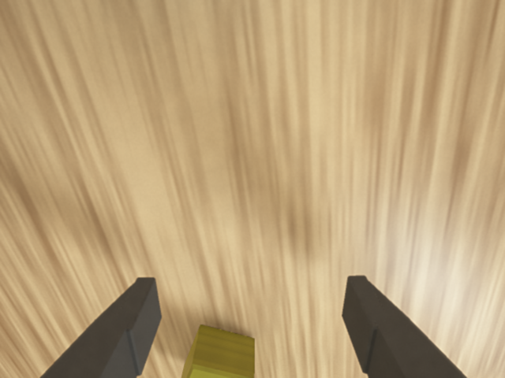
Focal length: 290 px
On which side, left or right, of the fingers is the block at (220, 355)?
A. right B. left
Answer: B. left
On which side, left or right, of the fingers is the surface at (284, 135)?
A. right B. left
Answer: A. right
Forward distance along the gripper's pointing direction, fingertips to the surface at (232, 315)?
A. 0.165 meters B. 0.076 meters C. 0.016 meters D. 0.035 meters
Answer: C. 0.016 meters
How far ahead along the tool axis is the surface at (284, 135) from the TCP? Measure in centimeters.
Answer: 1.2 centimeters.
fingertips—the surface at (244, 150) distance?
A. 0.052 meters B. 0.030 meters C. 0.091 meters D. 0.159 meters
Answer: A. 0.052 meters
